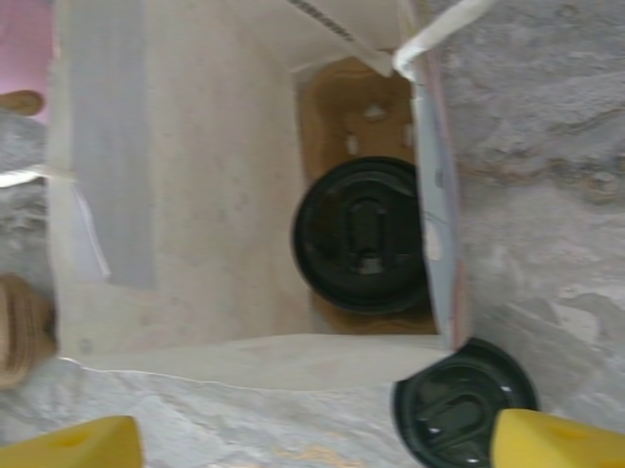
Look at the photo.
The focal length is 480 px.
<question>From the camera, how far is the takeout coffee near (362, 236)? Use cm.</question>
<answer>~25.0 centimeters</answer>
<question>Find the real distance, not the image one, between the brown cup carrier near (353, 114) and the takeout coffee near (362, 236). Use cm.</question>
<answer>~18.5 centimeters</answer>
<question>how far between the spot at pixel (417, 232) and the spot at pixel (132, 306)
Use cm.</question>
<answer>~14.1 centimeters</answer>
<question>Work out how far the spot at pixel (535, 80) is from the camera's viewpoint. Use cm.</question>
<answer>~36.8 centimeters</answer>
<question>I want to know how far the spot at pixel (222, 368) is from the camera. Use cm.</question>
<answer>~17.8 centimeters</answer>
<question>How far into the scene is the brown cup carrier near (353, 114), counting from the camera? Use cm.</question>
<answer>~40.5 centimeters</answer>
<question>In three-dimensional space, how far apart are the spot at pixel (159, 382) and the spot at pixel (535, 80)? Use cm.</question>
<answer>~40.9 centimeters</answer>
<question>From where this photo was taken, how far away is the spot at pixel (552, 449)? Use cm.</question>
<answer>~7.1 centimeters</answer>
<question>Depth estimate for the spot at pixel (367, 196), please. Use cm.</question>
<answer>~25.5 centimeters</answer>
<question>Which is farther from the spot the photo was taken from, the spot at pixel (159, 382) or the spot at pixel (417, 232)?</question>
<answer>The spot at pixel (159, 382)</answer>
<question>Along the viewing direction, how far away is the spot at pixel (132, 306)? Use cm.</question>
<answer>~17.3 centimeters</answer>
